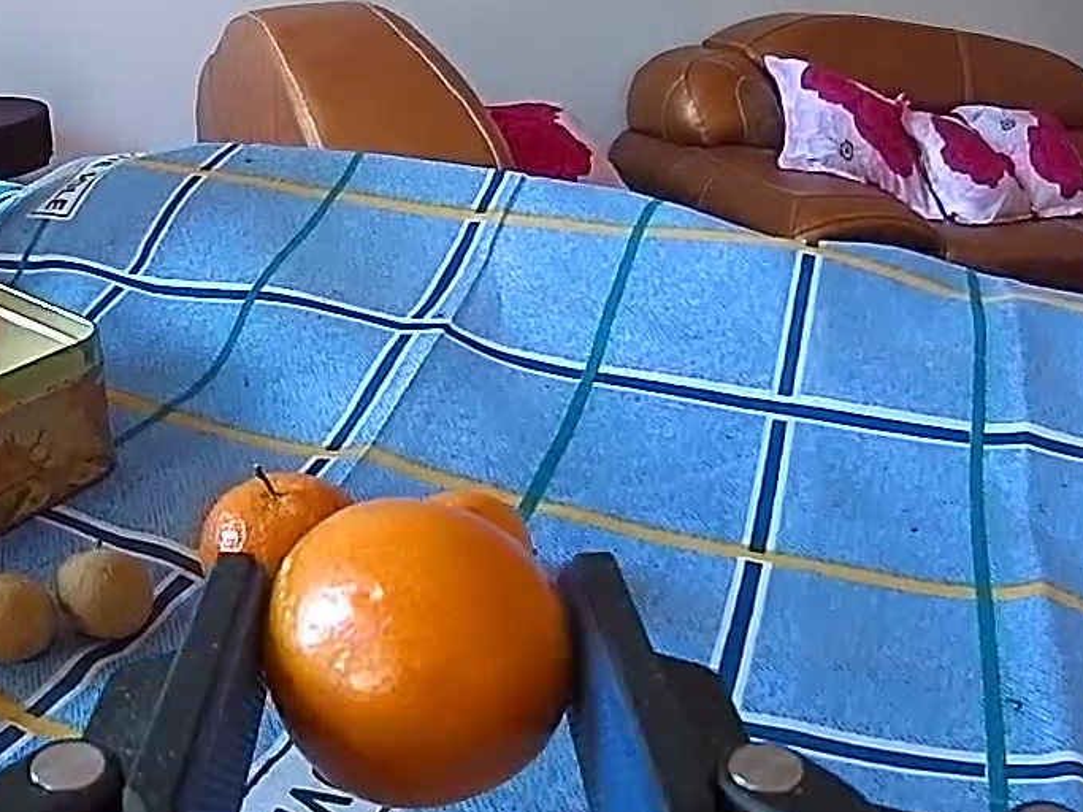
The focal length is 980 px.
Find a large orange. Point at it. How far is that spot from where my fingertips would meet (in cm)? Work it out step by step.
Where the fingertips would meet: at (413, 596), depth ≈ 12.9 cm
Large orange: at (416, 643), depth ≈ 9.5 cm
Ahead = object depth - fingertip depth = 9.5 - 12.9 = -3.4 cm
Right of the fingertips ≈ 0.0 cm
Down from the fingertips ≈ -0.5 cm
Distance = √(ahead² + right² + down²) = √((-3.4)² + 0.0² + (-0.5)²) = 3.4 cm
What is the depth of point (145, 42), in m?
2.431
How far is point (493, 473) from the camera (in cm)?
33.2
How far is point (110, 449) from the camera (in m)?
0.336
